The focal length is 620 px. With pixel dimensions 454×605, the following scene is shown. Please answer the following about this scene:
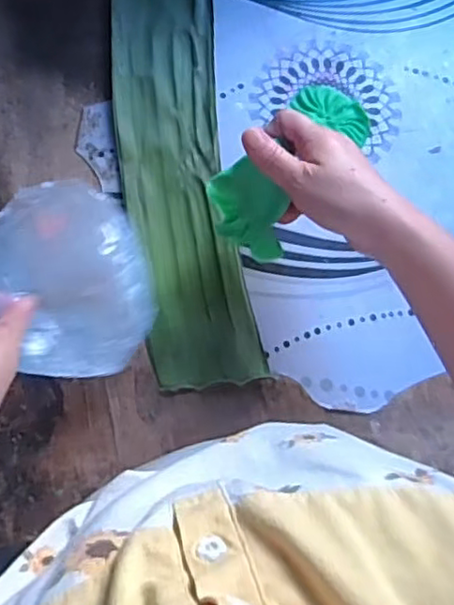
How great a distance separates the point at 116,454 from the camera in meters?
0.512

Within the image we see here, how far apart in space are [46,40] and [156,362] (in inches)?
12.01

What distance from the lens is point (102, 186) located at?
52.7cm

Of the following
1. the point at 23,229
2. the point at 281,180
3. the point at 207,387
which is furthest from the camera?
the point at 207,387

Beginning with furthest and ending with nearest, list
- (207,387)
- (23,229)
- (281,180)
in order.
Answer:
(207,387) > (23,229) > (281,180)

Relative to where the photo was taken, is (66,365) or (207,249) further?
(207,249)

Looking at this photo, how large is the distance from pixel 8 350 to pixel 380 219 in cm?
25.3

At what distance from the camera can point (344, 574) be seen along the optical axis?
0.865 feet

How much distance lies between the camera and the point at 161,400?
0.519 metres

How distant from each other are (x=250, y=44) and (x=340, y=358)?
0.286 meters

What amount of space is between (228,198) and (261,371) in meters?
0.145

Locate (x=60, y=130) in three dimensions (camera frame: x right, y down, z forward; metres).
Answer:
(-0.148, -0.152, 0.527)

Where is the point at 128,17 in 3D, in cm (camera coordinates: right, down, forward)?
(-9.1, -26.3, 53.2)

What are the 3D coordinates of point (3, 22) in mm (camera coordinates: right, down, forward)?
(-209, -260, 529)

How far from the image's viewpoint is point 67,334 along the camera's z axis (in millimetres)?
483

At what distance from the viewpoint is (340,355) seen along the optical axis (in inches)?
21.04

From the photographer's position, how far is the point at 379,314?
0.537m

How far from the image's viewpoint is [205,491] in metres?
0.327

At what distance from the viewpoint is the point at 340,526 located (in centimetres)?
29.3

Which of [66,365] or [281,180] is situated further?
[66,365]

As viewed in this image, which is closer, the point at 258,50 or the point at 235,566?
the point at 235,566

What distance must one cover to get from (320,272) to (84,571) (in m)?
0.308
